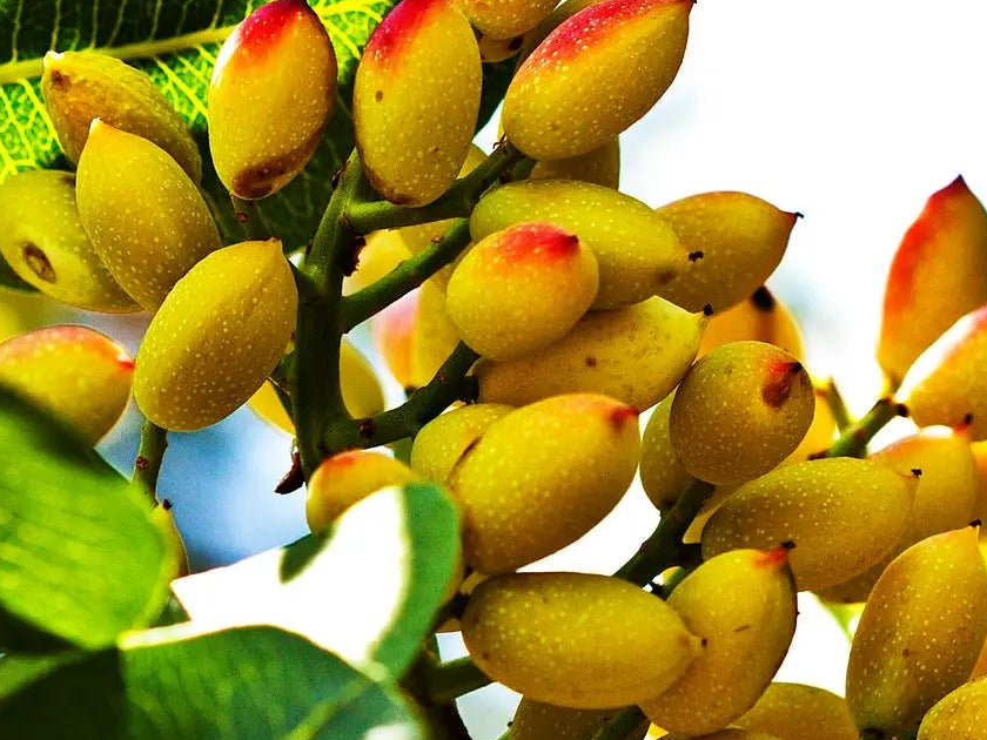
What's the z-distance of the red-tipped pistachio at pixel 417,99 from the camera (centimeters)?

26.8 cm.

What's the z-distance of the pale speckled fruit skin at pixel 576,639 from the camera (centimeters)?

23.9 cm.

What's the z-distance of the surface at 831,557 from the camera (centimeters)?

26.7 cm.

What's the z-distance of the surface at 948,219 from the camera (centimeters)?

31.6 cm.

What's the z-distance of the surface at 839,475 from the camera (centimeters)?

26.8 cm.

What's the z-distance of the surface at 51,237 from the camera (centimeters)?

28.4 cm.

